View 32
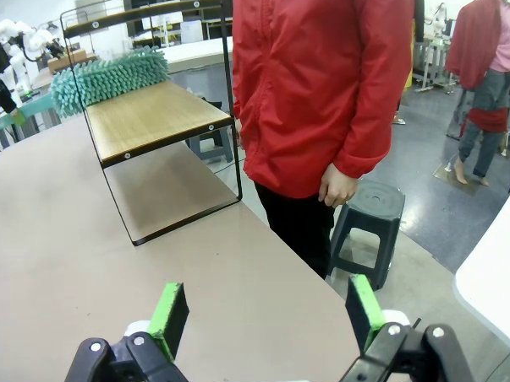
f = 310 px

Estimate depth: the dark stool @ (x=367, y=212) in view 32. 46.1 inches
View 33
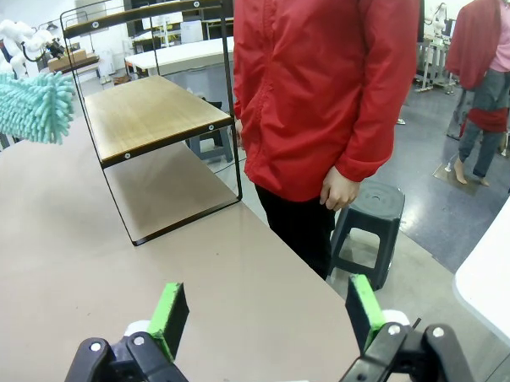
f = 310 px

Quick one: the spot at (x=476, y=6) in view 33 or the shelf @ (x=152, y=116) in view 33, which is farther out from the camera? the spot at (x=476, y=6) in view 33
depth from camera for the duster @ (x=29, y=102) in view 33 14.0 inches
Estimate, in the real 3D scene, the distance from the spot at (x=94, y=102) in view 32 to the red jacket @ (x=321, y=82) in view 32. 18.8 inches
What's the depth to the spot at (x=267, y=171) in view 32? 27.4 inches
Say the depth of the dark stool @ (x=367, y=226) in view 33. 46.8 inches
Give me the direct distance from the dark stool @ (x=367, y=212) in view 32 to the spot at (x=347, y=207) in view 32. 3.4 inches
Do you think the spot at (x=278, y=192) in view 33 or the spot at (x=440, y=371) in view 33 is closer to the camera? the spot at (x=440, y=371) in view 33
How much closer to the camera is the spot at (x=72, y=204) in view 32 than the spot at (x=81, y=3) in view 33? 136.5 inches
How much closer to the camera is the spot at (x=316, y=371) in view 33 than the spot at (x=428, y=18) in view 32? 122.9 inches
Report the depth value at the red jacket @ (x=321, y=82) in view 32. 20.4 inches
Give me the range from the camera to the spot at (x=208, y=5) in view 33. 13.4 inches
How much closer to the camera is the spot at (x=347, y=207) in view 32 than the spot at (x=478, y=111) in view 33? 17.9 inches
